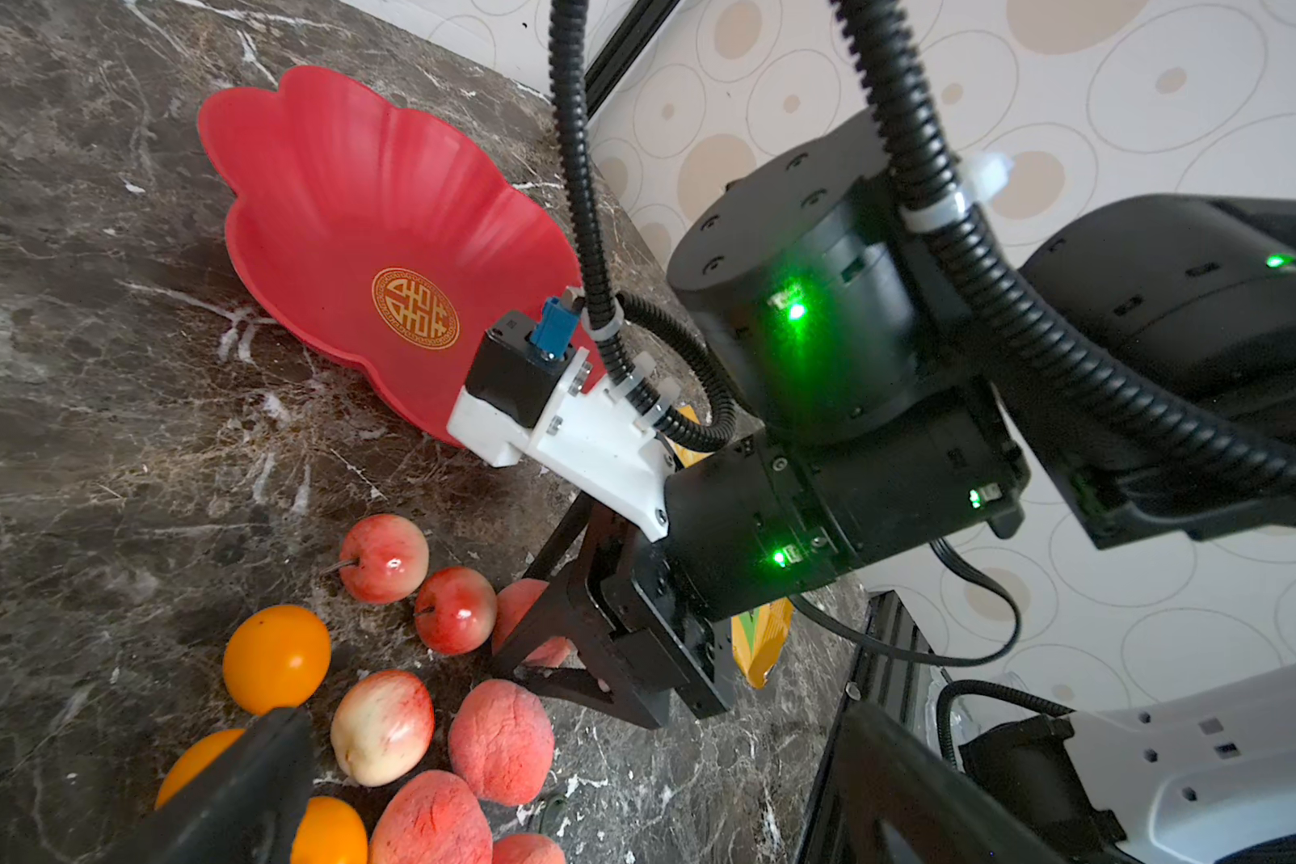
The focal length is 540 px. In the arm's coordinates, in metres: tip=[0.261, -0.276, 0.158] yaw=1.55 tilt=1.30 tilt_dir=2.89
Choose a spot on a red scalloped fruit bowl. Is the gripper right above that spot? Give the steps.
Red scalloped fruit bowl: at (347, 199)
Going straight down, the gripper lands at: (277, 845)
Gap right in the picture ≈ -0.074 m (measured in the arm's xy plane; from this camera angle, the point appears right of the landing spot)
Gap up in the picture ≈ 0.305 m
Picture right, in the arm's axes = (cos(yaw), sin(yaw)) = (cos(1.55), sin(1.55)) = (0.021, 1.000)
Picture up, in the arm's axes = (-sin(yaw), cos(yaw)) = (-1.000, 0.021)
Move = gap right × picture right + gap up × picture up = -0.074 × (0.021, 1.000) + 0.305 × (-1.000, 0.021) = (-0.307, -0.068) m
New position = tip + move = (0.261, -0.276) + (-0.307, -0.068) = (-0.046, -0.344) m
Distance to move = √((-0.307)² + (-0.068)²) = 0.314 m
Lined up (within 0.02 m)? 0.314 ≥ 0.02, so no
